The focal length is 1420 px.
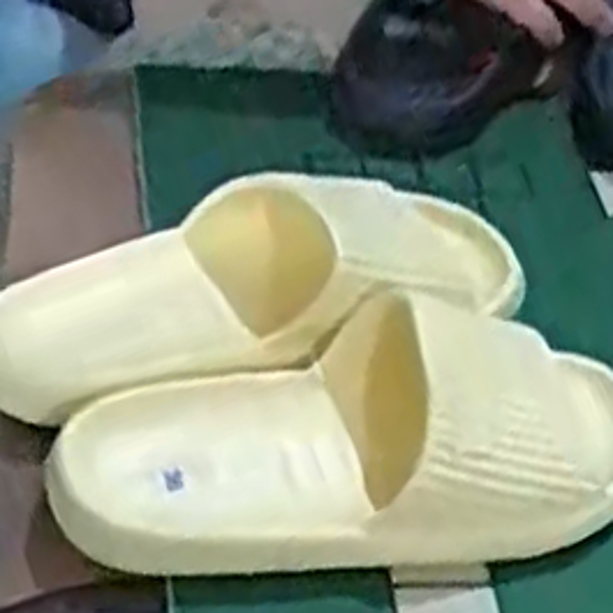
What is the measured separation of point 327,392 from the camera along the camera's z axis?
1.855ft

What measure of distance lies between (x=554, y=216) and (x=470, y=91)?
115 mm

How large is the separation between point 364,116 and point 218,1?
131 mm

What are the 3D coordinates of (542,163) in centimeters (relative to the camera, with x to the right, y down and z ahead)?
(12.2, -7.4, 74.0)

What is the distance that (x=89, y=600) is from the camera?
1.685 ft

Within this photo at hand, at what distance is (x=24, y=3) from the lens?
1.070 meters

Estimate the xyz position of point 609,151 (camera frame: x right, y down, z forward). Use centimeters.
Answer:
(16.1, -8.2, 75.9)

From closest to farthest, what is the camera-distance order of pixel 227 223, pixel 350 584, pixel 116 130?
pixel 350 584 → pixel 227 223 → pixel 116 130

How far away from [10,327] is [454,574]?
0.684 feet

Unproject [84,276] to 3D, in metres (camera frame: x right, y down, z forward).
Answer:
(-0.096, -0.013, 0.620)

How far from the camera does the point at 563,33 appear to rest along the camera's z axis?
82.7cm

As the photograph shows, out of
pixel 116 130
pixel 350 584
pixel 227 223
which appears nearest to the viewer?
pixel 350 584

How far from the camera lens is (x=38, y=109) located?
0.774 metres

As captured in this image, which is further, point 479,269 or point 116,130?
point 116,130

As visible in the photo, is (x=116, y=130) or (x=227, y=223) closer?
(x=227, y=223)

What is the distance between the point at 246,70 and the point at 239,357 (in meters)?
0.266

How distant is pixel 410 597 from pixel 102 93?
360 mm

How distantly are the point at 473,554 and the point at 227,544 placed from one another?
9.4cm

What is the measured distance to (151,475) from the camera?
1.750 ft

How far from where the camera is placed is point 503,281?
0.642 m

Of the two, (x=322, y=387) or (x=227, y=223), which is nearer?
(x=322, y=387)

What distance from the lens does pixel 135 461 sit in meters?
0.534

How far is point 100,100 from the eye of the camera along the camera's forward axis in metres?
0.769
